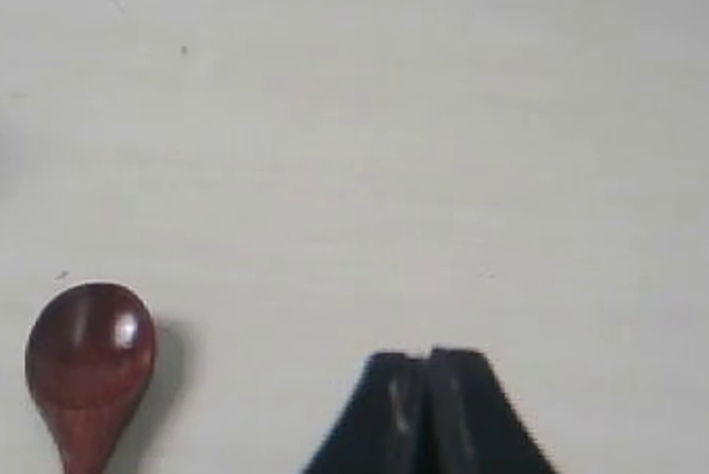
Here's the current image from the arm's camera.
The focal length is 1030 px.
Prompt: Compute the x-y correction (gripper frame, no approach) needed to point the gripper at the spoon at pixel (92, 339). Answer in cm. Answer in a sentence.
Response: In the gripper's own frame, pointing the fingers straight at the spoon at pixel (92, 339) calls for a shift of 10.8 cm to the left and 10.2 cm down.

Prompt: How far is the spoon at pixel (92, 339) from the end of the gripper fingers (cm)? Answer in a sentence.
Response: The spoon at pixel (92, 339) lies roughly 24.1 cm from the fingertips.

